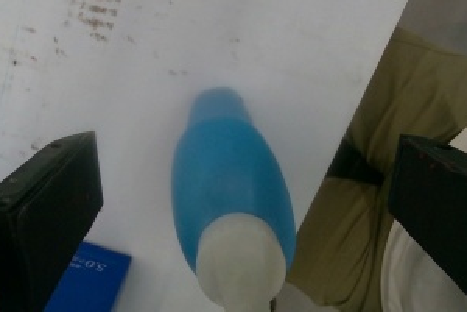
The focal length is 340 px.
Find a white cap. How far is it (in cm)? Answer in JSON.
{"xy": [240, 261], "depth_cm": 11.1}
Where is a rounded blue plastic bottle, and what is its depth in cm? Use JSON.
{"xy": [234, 220], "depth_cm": 12.0}
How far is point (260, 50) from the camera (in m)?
0.293
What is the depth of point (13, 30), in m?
0.290
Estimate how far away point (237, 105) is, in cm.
27.3
